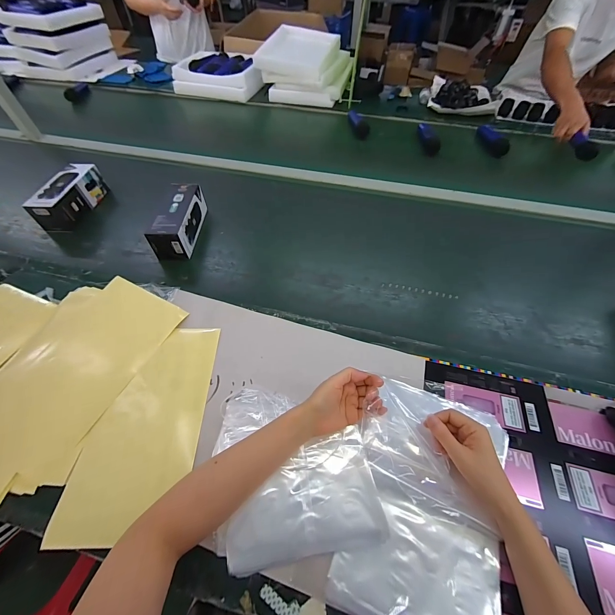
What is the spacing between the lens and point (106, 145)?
1.07 meters

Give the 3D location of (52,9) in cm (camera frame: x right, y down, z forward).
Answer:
(-123.3, -144.4, 132.6)

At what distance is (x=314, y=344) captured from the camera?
52.4 centimetres

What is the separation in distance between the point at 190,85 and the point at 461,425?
65.63 inches

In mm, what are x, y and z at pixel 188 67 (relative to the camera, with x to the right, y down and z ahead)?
(-553, -1111, 1271)

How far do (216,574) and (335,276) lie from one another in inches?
20.12

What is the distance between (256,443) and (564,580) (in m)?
0.36

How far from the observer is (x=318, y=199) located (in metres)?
0.89

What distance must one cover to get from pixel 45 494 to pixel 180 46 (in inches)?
83.13

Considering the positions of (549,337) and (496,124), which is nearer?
(549,337)

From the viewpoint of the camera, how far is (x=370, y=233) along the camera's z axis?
0.91 metres

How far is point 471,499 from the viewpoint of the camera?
0.34 m

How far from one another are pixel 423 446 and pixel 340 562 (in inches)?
6.83

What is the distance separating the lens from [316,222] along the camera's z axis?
931mm

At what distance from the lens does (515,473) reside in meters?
0.39

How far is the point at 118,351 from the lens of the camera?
1.886 feet

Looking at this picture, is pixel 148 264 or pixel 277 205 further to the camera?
pixel 277 205

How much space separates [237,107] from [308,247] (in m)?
0.86

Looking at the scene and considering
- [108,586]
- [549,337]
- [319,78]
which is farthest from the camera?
[319,78]

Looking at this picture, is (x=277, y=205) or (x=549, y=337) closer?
(x=549, y=337)

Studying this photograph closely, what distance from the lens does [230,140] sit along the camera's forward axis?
4.522 feet

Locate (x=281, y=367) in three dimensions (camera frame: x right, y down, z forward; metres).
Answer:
(-0.046, 0.108, 0.493)

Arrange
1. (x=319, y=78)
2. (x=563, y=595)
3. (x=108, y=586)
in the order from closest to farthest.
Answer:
(x=108, y=586) → (x=563, y=595) → (x=319, y=78)
